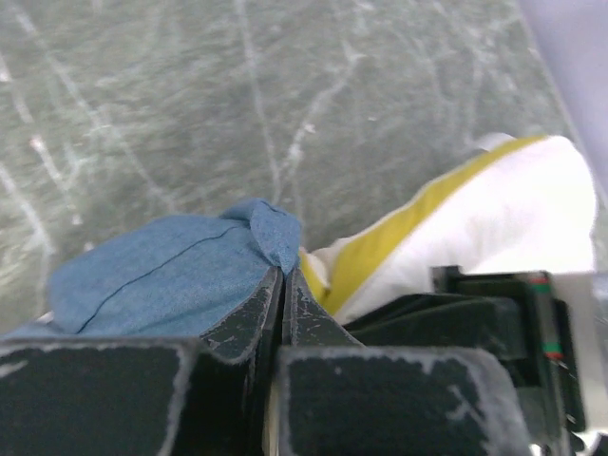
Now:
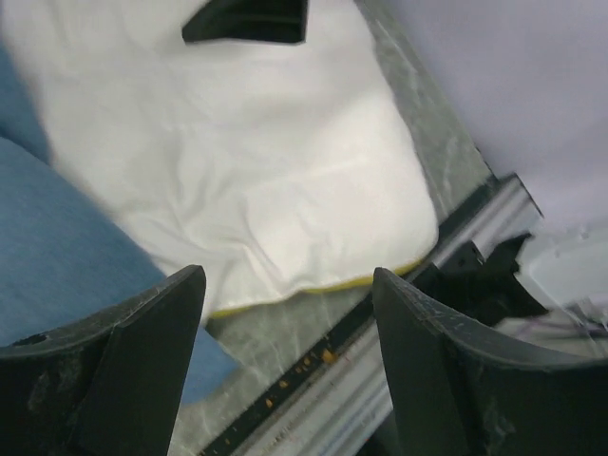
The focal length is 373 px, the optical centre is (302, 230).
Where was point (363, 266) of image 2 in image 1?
out of view
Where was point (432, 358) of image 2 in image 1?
on the gripper
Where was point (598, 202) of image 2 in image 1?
out of view
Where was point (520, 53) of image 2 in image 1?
out of view
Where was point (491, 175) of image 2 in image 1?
out of view
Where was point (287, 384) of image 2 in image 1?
out of view
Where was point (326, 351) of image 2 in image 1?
out of view
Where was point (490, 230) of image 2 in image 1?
out of view
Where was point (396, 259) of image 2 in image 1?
out of view
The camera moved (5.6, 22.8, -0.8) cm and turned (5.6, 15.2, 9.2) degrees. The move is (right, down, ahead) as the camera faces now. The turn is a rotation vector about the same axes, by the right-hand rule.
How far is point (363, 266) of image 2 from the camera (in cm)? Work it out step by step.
Match in image 1: out of view, so can't triangulate
Depth by eye ≈ 36.8 cm
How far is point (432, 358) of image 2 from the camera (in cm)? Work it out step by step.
Match in image 1: it moves with the camera, so can't triangulate
Depth by eye ≈ 8.7 cm
